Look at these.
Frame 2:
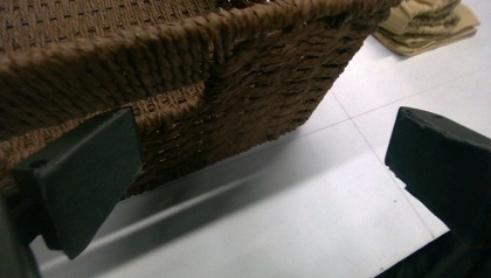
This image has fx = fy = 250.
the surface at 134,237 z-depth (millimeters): 152
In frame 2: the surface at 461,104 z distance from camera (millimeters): 245
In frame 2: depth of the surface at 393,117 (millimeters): 225
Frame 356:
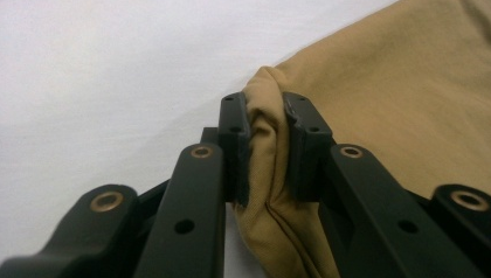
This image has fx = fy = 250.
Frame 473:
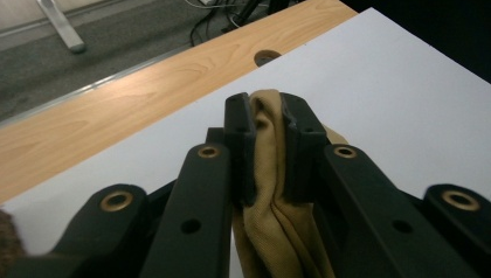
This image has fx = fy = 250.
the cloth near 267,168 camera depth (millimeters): 94
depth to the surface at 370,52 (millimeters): 405
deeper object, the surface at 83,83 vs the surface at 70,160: surface at 83,83
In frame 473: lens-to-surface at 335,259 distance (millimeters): 74
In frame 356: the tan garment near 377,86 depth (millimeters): 129
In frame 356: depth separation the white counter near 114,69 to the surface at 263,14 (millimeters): 25
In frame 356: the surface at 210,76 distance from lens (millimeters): 127
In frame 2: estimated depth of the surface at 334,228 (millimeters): 171
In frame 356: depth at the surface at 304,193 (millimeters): 89
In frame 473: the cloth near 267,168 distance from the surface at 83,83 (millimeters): 1245
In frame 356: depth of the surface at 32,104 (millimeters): 111
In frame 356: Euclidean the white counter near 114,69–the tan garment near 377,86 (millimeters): 133
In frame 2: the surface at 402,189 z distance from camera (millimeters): 192
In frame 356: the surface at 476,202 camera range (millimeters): 63
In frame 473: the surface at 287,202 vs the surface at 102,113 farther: surface at 102,113
